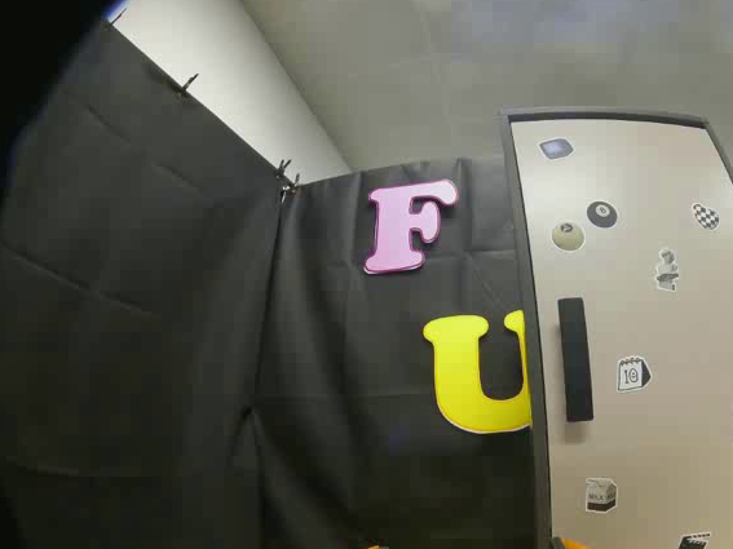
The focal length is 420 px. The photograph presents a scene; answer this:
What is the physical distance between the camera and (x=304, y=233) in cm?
138.1

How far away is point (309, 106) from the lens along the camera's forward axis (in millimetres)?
3230

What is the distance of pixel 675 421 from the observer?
354 mm

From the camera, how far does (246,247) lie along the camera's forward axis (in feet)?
4.442

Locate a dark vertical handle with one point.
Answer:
(573,358)

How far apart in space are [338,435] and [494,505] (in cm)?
43.8

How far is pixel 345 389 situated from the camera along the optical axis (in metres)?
1.018

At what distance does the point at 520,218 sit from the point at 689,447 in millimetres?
411

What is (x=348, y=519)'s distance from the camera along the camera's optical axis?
869 mm

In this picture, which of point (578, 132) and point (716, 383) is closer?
point (716, 383)

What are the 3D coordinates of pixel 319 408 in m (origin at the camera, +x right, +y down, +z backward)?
(-0.134, 0.391, -1.025)

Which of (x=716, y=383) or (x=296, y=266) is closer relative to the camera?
(x=716, y=383)

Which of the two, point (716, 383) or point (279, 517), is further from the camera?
point (279, 517)

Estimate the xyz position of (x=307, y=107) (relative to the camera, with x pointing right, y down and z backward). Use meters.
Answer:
(-0.565, -1.579, -3.151)

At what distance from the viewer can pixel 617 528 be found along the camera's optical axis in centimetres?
32.3

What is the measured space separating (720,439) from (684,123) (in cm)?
59.9

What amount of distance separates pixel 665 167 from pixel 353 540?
115.3 centimetres

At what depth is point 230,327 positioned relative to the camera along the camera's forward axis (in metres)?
1.171

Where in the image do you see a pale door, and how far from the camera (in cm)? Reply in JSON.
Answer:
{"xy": [665, 395], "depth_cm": 37.2}
